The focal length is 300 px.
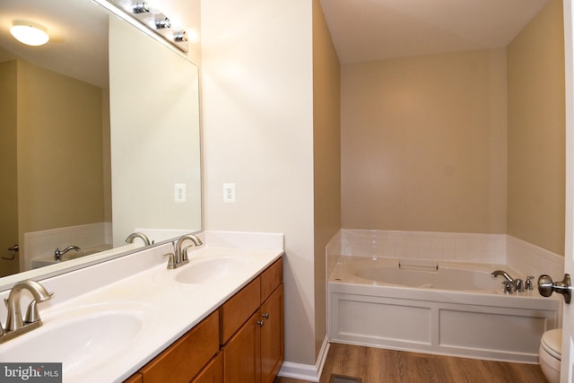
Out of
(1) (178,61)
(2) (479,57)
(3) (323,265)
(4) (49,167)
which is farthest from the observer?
(2) (479,57)

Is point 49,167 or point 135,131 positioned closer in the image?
point 49,167

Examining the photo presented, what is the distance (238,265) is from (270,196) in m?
0.48

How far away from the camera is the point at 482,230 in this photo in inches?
114

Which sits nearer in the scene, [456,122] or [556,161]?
[556,161]

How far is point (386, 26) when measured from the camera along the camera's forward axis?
2.50 metres

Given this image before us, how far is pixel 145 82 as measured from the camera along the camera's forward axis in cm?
163

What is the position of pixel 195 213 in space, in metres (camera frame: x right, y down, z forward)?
(-0.61, 0.15, 1.97)

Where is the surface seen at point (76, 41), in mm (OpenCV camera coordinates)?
(-858, -611, 1209)

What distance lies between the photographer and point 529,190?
2404mm

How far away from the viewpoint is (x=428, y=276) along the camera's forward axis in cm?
286

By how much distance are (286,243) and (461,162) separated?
211cm

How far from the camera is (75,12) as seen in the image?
3.98 feet

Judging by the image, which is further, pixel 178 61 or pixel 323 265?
pixel 323 265

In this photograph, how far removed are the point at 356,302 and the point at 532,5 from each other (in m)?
2.60

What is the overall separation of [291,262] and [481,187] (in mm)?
2175

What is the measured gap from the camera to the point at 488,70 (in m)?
2.86

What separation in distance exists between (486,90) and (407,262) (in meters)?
1.84

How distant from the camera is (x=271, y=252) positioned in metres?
1.86

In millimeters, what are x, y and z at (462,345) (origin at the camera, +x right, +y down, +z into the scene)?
(1291, 1135, 2182)

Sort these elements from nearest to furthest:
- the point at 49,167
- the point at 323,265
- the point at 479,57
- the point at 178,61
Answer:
the point at 49,167 → the point at 178,61 → the point at 323,265 → the point at 479,57

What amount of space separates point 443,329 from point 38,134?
8.73 feet

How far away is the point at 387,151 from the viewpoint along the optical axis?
3139mm
